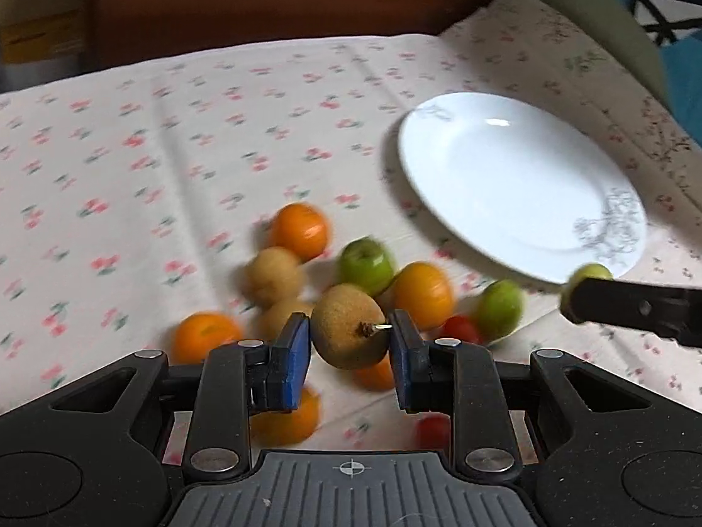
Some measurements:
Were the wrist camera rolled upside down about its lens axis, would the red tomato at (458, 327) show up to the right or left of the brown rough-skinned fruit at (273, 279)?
Left
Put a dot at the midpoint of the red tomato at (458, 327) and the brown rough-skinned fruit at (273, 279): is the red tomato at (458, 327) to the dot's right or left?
Right
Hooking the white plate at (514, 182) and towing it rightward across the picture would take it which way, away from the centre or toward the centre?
Away from the centre
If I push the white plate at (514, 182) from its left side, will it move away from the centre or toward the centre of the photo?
Away from the centre
